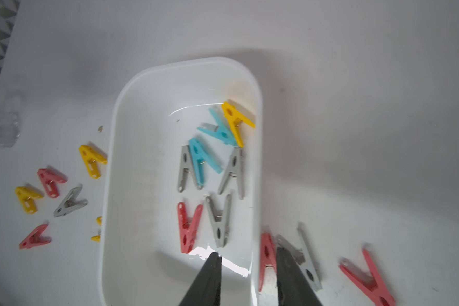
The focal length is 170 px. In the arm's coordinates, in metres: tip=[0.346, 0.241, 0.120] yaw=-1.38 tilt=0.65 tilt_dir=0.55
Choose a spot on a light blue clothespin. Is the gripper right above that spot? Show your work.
Light blue clothespin: pixel (199, 155)
Going straight down, the gripper lands at: (258, 215)
Offset right in the image ≈ -0.067 m
Offset up in the image ≈ 0.065 m
Image right, in the arm's axes = (cos(yaw), sin(yaw)) = (cos(-1.38), sin(-1.38)) = (0.190, -0.982)
Image up, in the arm's axes = (-sin(yaw), cos(yaw)) = (0.982, 0.190)
Move = offset right × image right + offset up × image up = -0.067 × (0.190, -0.982) + 0.065 × (0.982, 0.190) = (0.051, 0.078) m
Goal = tip + move = (0.346, 0.241) + (0.051, 0.078) = (0.397, 0.319) m
Distance to move = √(0.051² + 0.078²) = 0.093 m
Lined up (within 0.02 m)? 0.093 ≥ 0.02, so no
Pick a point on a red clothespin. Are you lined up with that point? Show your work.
Red clothespin: pixel (187, 227)
Going straight down, the gripper lands at: (258, 215)
Offset right in the image ≈ -0.083 m
Offset up in the image ≈ -0.015 m
Image right, in the arm's axes = (cos(yaw), sin(yaw)) = (cos(-1.38), sin(-1.38)) = (0.190, -0.982)
Image up, in the arm's axes = (-sin(yaw), cos(yaw)) = (0.982, 0.190)
Move = offset right × image right + offset up × image up = -0.083 × (0.190, -0.982) + (-0.015) × (0.982, 0.190) = (-0.030, 0.079) m
Goal = tip + move = (0.346, 0.241) + (-0.030, 0.079) = (0.316, 0.320) m
Distance to move = √((-0.030)² + 0.079²) = 0.085 m
Lined up (within 0.02 m)? 0.085 ≥ 0.02, so no
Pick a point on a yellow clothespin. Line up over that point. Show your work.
Yellow clothespin: pixel (232, 114)
Going straight down, the gripper lands at: (258, 215)
Offset right in the image ≈ -0.025 m
Offset up in the image ≈ 0.107 m
Image right, in the arm's axes = (cos(yaw), sin(yaw)) = (cos(-1.38), sin(-1.38)) = (0.190, -0.982)
Image up, in the arm's axes = (-sin(yaw), cos(yaw)) = (0.982, 0.190)
Move = offset right × image right + offset up × image up = -0.025 × (0.190, -0.982) + 0.107 × (0.982, 0.190) = (0.100, 0.045) m
Goal = tip + move = (0.346, 0.241) + (0.100, 0.045) = (0.446, 0.286) m
Distance to move = √(0.100² + 0.045²) = 0.110 m
Lined up before the move (within 0.02 m)? 0.110 ≥ 0.02, so no
